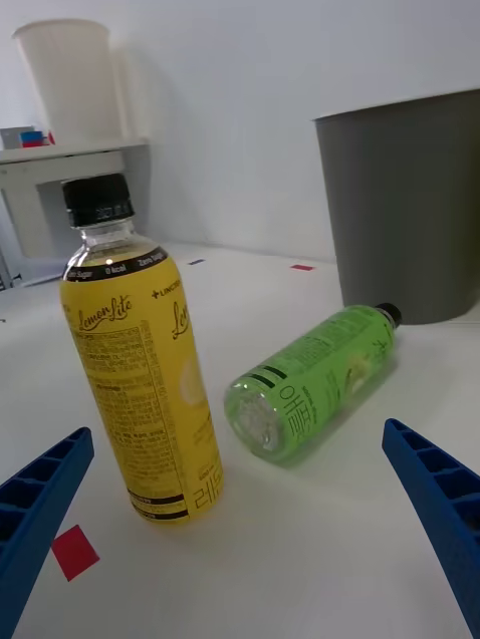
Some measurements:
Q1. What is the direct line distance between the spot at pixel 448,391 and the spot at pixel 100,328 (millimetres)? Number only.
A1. 284

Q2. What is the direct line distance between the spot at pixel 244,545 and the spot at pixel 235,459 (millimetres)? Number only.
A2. 69

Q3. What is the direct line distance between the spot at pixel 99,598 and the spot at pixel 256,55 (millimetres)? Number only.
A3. 754

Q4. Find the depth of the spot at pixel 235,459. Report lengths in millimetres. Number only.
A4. 290

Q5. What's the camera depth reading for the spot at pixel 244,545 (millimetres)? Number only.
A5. 227

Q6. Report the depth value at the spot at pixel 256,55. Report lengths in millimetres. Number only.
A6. 659

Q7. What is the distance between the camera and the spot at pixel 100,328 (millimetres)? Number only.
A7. 185

